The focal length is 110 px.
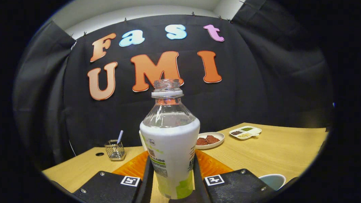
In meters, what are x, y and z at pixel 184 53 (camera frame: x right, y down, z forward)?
(0.036, -0.380, 0.697)

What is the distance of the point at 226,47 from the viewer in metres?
0.79

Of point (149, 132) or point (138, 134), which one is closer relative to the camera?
point (149, 132)

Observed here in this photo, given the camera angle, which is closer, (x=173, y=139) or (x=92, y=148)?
(x=173, y=139)

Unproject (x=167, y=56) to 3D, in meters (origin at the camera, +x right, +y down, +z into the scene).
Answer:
(-0.082, -0.341, 0.671)

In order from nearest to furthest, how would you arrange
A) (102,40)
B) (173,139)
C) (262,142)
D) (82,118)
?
(173,139) → (262,142) → (82,118) → (102,40)

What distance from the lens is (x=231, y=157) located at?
0.946 feet

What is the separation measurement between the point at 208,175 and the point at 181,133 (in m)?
0.05

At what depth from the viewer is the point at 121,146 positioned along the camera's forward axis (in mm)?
397

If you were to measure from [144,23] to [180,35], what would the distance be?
38.9 centimetres

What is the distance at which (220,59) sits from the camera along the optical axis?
2.457ft

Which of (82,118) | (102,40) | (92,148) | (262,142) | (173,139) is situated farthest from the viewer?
(102,40)

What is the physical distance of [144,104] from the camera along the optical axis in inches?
24.68

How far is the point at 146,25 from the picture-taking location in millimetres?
709

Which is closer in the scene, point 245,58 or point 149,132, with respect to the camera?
point 149,132

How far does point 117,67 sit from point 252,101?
103.4 cm

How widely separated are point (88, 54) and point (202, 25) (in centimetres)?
107.8

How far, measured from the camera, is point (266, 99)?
79.5 centimetres

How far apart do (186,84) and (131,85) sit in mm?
333

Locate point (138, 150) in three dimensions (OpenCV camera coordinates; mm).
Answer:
(-216, 294, 502)

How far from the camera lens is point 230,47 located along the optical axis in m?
0.80

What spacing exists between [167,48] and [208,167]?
0.78 meters

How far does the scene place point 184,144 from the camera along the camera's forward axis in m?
0.09
